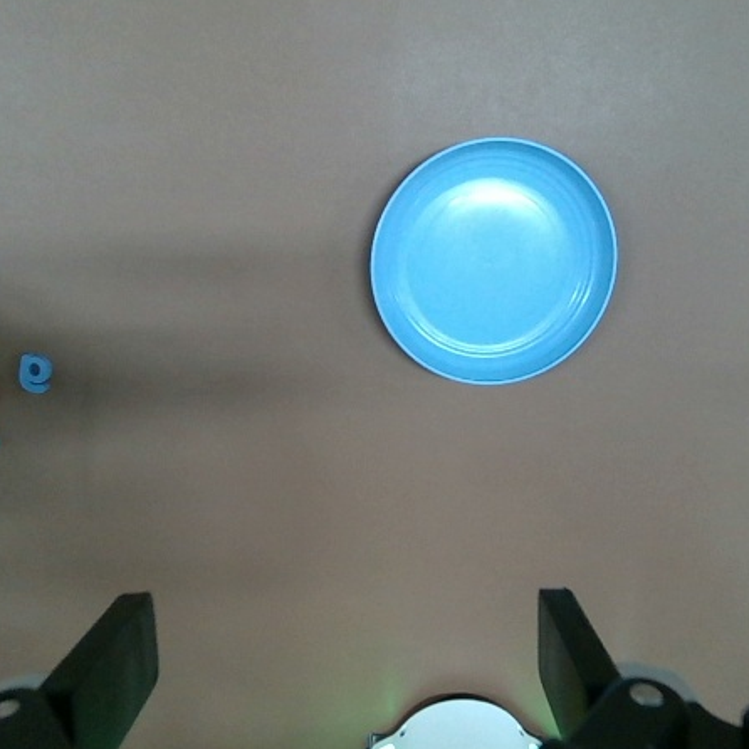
(1) What is the distance that the fingertips are from the blue plate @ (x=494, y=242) (centimetres)? Number only.
Solution: 41.3
